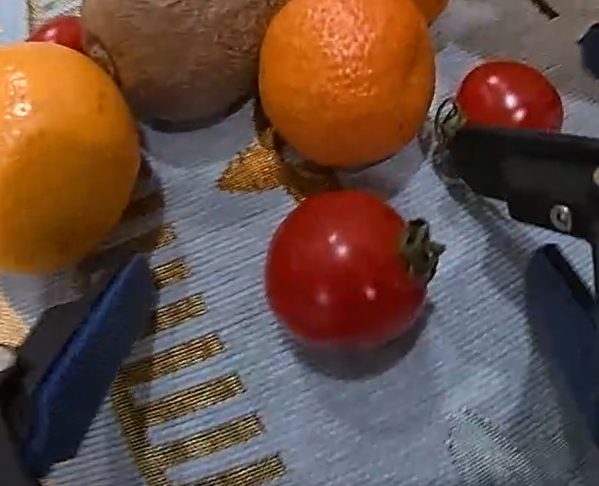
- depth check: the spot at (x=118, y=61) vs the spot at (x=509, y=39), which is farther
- I'd go with the spot at (x=509, y=39).
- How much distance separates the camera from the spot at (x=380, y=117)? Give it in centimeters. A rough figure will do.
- About 11 cm.
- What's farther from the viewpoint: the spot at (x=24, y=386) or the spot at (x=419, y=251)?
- The spot at (x=419, y=251) is further away.
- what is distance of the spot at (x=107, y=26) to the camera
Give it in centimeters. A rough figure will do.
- Roughly 11 cm from the viewpoint.
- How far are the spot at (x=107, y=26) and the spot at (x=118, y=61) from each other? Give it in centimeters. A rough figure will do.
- Around 1 cm, point to point.
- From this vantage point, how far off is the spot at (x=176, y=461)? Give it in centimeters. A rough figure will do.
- Its depth is about 11 cm.
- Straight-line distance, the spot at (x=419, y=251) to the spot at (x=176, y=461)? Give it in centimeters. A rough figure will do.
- Just about 7 cm.
